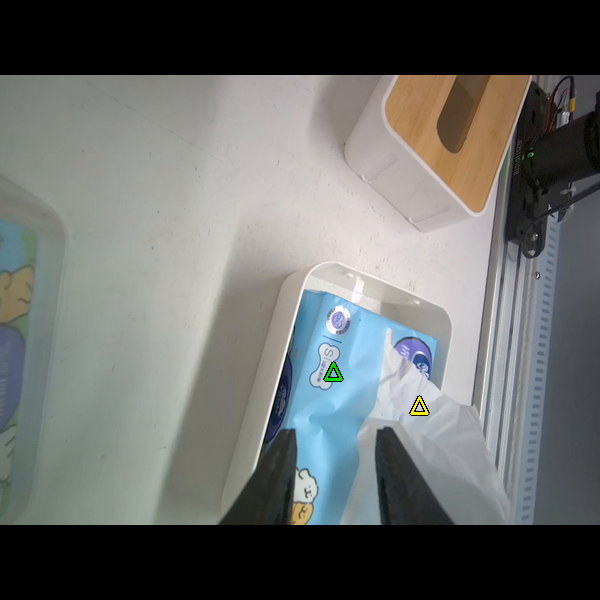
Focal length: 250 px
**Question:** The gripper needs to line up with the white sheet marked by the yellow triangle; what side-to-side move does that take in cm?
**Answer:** Right: 5.0 cm

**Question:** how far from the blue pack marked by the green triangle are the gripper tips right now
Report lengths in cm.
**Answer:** 4.6 cm

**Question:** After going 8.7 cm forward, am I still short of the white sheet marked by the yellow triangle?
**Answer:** No

